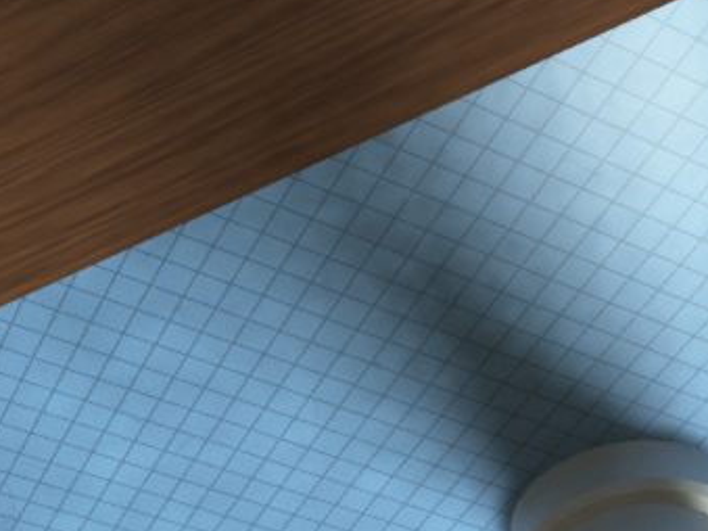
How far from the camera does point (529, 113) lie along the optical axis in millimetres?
384

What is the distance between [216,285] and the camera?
1.376 ft

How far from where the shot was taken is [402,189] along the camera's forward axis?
0.399 meters

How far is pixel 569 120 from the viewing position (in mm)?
387

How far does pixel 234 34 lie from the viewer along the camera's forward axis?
0.359m

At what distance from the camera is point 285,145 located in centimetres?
38.5

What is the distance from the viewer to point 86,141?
379 millimetres

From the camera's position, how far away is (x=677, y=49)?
37.3 centimetres

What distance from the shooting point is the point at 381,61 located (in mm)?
368
